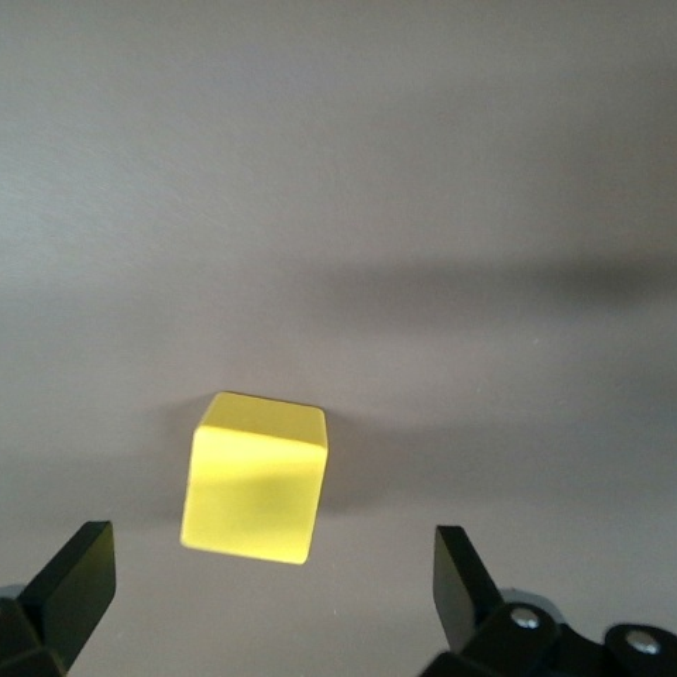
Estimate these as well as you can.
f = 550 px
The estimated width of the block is 0.051 m.
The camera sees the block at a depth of 0.204 m.
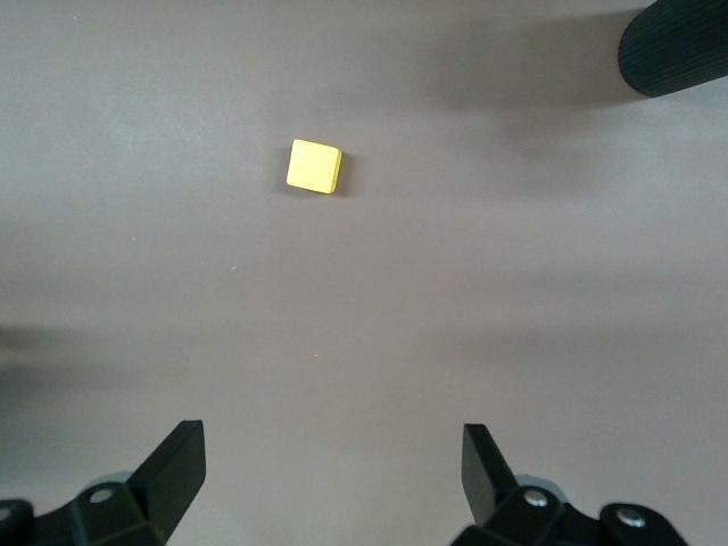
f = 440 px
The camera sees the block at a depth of 0.480 m.
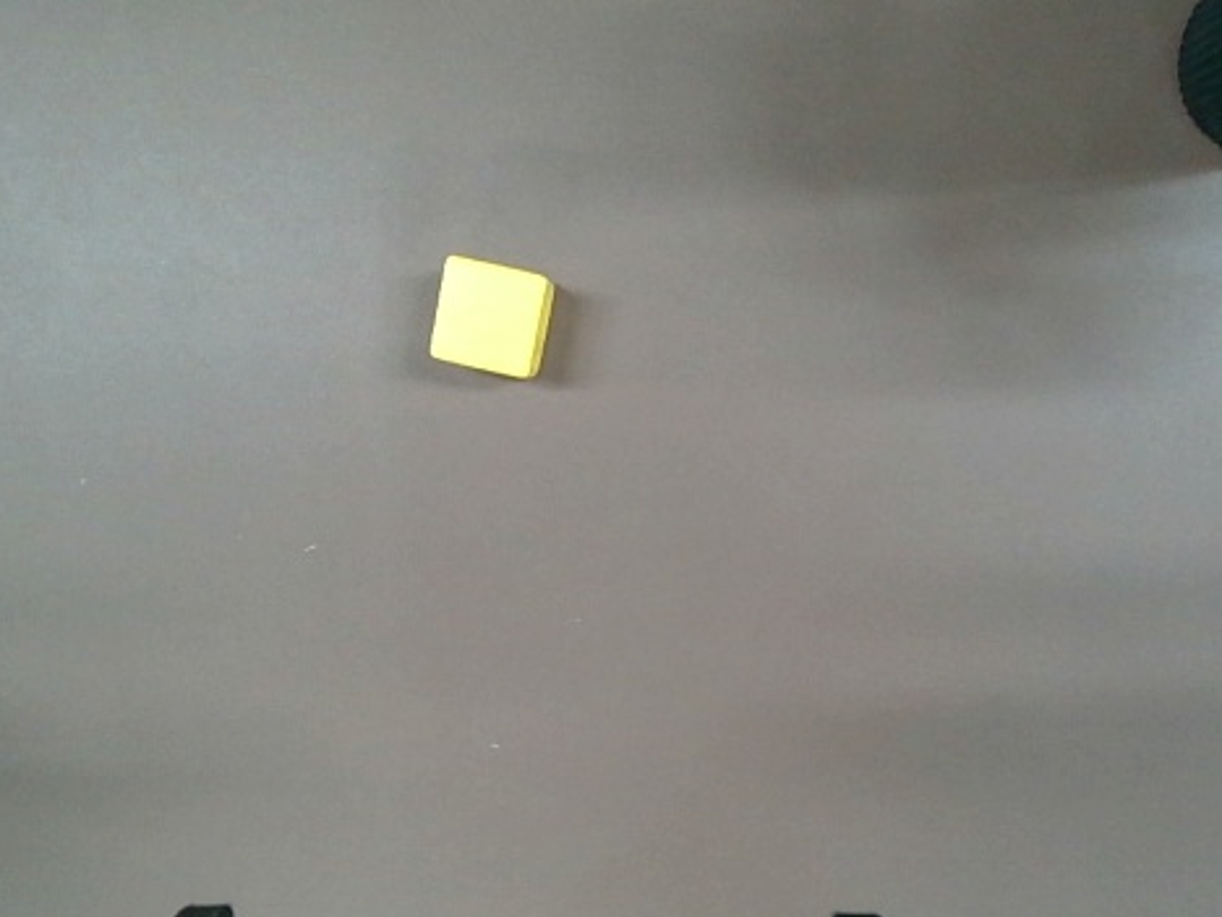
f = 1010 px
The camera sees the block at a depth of 0.488 m.
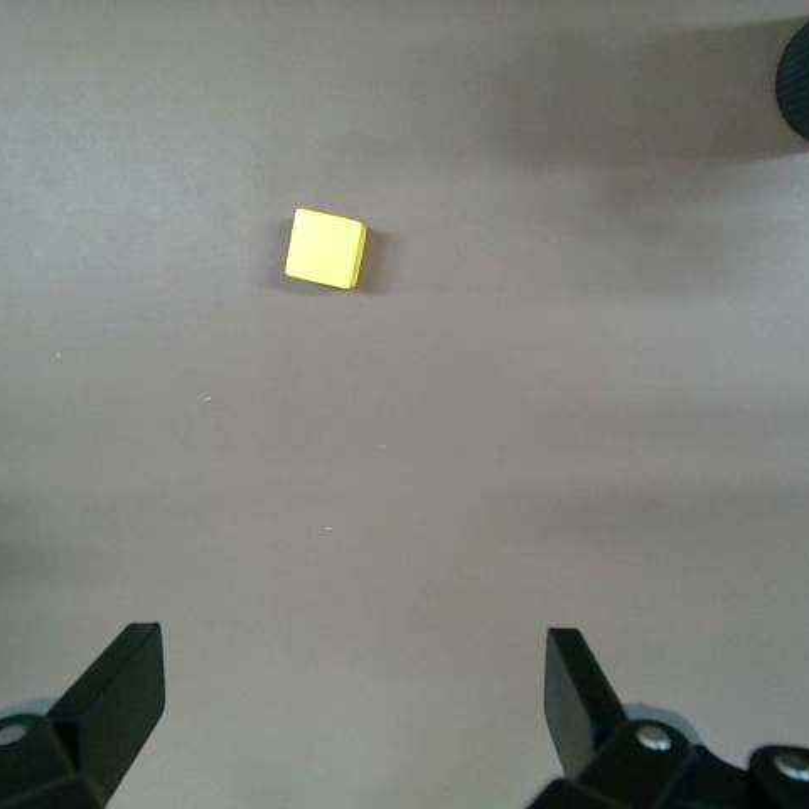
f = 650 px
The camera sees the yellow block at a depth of 0.481 m.
